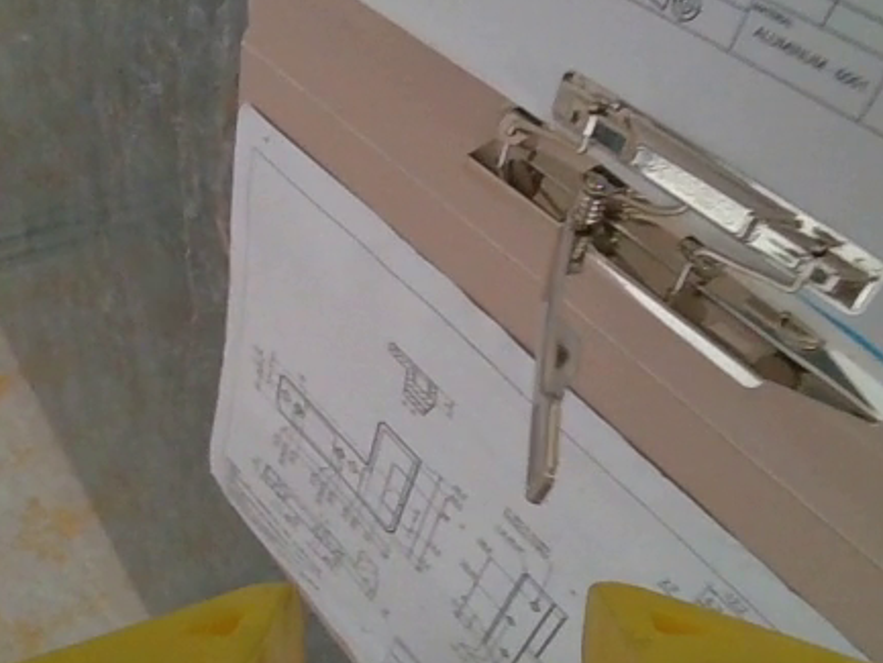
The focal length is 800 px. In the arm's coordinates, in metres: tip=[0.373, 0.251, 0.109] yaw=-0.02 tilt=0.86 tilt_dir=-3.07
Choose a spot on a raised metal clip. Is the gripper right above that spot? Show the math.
Raised metal clip: pixel (700, 235)
Spot straight below the gripper: (815, 353)
Offset right in the picture ≈ -0.026 m
Offset up in the picture ≈ 0.014 m
Picture right, in the arm's axes = (cos(yaw), sin(yaw)) = (cos(-0.02), sin(-0.02)) = (1.000, -0.020)
Picture up, in the arm's axes = (-sin(yaw), cos(yaw)) = (0.020, 1.000)
Move = offset right * picture right + offset up * picture up = -0.026 * (1.000, -0.020) + 0.014 * (0.020, 1.000) = (-0.026, 0.015) m
Target = tip + move = (0.373, 0.251) + (-0.026, 0.015) = (0.347, 0.266) m
Length of the move = sqrt((-0.026)^2 + 0.015^2) = 0.030 m
Lined up (within 0.02 m)? 0.030 >= 0.02, so no
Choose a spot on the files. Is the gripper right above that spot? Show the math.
Files: pixel (394, 470)
Spot straight below the gripper: (815, 353)
Offset right in the picture ≈ -0.122 m
Offset up in the picture ≈ -0.102 m
Picture right, in the arm's axes = (cos(yaw), sin(yaw)) = (cos(-0.02), sin(-0.02)) = (1.000, -0.020)
Picture up, in the arm's axes = (-sin(yaw), cos(yaw)) = (0.020, 1.000)
Move = offset right * picture right + offset up * picture up = -0.122 * (1.000, -0.020) + (-0.102) * (0.020, 1.000) = (-0.124, -0.100) m
Target = tip + move = (0.373, 0.251) + (-0.124, -0.100) = (0.249, 0.151) m
Length of the move = sqrt((-0.124)^2 + (-0.100)^2) = 0.159 m
Lined up (within 0.02 m)? 0.159 >= 0.02, so no
